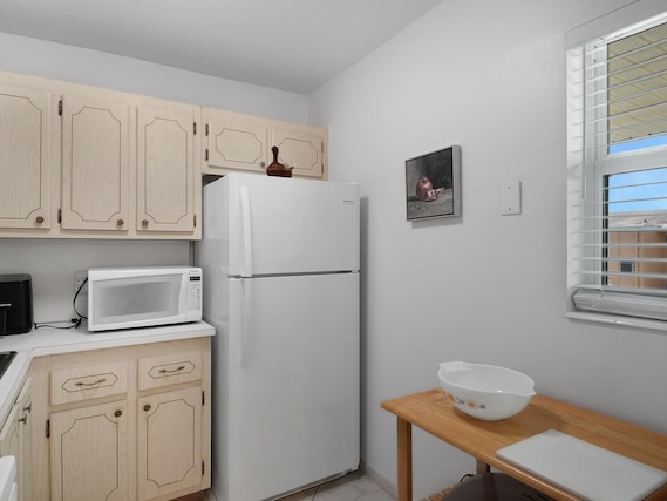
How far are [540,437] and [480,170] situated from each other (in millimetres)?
1054

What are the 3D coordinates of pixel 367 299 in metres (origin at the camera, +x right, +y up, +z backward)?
(0.20, -0.29, -2.42)

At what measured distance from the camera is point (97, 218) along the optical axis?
203 cm

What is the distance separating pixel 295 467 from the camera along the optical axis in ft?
6.98

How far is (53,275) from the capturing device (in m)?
2.20

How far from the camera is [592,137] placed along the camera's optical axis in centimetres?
143

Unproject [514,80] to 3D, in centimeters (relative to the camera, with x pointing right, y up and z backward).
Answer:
(70, 66, -161)

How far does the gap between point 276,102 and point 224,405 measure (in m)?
2.05

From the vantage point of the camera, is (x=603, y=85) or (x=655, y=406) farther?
(x=603, y=85)

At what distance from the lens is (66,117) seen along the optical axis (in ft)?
6.41

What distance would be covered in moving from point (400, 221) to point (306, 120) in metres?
1.32

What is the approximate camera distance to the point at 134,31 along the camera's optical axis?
2.09 metres

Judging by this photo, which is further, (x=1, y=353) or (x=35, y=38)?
(x=35, y=38)

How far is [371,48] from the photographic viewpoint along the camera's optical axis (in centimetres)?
233

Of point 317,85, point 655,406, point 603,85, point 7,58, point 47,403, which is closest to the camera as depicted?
point 655,406

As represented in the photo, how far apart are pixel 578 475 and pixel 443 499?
0.48 m

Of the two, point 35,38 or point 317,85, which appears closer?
point 35,38

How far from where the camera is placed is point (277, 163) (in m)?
2.26

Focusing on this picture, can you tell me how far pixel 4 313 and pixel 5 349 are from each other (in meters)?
0.28

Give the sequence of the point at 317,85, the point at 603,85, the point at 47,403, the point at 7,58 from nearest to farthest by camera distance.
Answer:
the point at 603,85 < the point at 47,403 < the point at 7,58 < the point at 317,85

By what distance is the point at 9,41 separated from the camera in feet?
6.90

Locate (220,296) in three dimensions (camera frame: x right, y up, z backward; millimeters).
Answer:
(-579, -235, -2065)

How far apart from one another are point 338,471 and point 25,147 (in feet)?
7.53
